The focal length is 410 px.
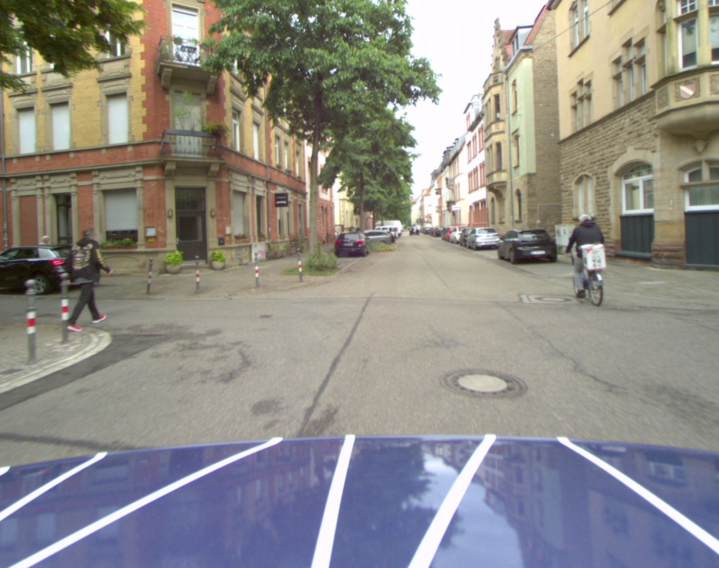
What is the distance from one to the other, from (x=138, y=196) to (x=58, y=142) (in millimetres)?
4940

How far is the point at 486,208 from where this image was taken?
39097 mm

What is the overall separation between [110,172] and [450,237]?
28.9 metres

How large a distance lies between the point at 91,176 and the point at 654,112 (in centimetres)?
2002

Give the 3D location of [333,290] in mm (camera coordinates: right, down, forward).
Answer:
(-748, 137, 11526)

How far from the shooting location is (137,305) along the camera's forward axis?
1075 centimetres

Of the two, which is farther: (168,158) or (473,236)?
(473,236)

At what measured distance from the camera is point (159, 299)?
11513 millimetres

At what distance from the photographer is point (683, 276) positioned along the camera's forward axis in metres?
11.6

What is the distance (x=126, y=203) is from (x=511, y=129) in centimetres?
2450

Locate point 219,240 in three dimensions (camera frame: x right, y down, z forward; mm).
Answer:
(-5766, -1794, 16720)

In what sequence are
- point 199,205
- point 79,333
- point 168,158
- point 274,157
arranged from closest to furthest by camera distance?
point 79,333
point 168,158
point 199,205
point 274,157

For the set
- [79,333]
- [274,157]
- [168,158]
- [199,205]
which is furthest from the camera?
[274,157]

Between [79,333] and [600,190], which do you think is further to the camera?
[600,190]

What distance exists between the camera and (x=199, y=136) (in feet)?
48.3

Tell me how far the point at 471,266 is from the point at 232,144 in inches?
449

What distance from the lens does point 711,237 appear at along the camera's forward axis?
38.1ft

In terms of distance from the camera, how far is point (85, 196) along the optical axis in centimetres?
1616

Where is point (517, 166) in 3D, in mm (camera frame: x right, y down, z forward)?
(10430, -7820, 26844)

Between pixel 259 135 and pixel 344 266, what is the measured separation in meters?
8.58

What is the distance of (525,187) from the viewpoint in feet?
85.0

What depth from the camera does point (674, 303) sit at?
902 cm

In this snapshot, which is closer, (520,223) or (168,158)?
(168,158)
